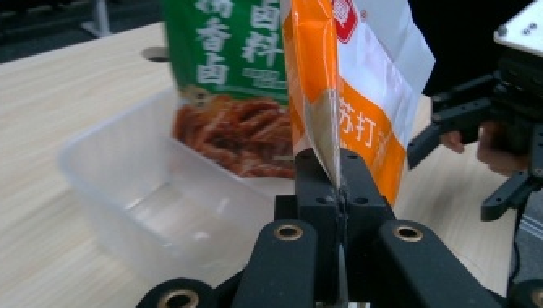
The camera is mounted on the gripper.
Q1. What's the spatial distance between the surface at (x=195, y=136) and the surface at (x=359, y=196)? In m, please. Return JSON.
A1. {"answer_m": 0.251}

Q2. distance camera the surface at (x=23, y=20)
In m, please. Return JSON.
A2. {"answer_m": 1.894}

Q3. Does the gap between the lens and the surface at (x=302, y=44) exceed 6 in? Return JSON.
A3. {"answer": false}

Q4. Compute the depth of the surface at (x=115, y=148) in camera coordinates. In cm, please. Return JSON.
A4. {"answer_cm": 27.8}

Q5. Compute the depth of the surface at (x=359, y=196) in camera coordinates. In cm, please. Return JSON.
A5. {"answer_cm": 8.4}

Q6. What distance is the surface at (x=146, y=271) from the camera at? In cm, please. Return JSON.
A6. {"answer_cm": 25.3}

